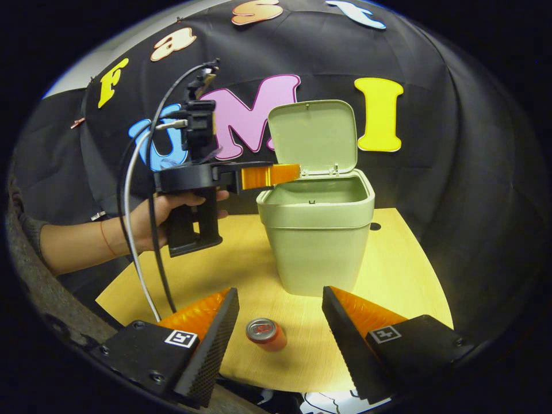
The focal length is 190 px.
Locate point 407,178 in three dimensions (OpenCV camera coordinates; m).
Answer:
(0.473, -0.122, 0.532)

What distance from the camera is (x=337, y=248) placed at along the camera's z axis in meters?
0.28

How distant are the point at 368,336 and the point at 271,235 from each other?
25.8 cm

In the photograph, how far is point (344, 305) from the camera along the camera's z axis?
0.343ft

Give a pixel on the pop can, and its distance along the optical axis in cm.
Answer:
[266,334], 21.5 cm

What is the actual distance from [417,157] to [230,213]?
2.728 feet

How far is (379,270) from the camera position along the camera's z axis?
0.39 m

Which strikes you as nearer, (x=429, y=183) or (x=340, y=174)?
(x=340, y=174)

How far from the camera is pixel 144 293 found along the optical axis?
417 mm

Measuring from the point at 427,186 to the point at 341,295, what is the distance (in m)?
0.68

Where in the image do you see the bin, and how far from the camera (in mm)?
(317,230), 272 mm

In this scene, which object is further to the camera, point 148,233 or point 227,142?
point 227,142

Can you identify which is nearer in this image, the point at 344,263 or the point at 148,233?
the point at 148,233

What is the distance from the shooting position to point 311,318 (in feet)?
1.02

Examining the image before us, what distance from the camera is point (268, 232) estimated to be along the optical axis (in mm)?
311

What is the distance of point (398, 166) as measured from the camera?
51.3 centimetres

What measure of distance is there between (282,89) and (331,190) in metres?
0.36

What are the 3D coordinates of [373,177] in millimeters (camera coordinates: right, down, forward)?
(336, -117, 570)

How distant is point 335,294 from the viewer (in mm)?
124
